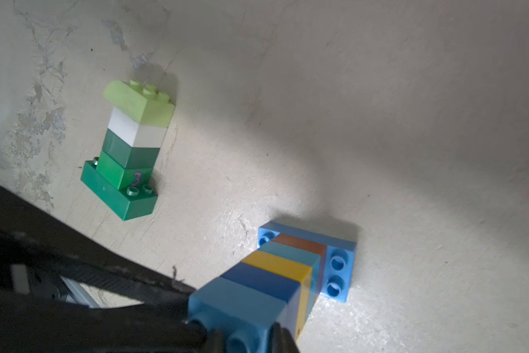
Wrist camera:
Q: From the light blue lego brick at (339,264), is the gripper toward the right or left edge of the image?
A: left
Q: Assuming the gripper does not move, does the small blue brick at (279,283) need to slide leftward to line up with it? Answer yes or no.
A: Yes
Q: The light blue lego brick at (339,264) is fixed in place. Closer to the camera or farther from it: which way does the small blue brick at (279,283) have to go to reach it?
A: farther
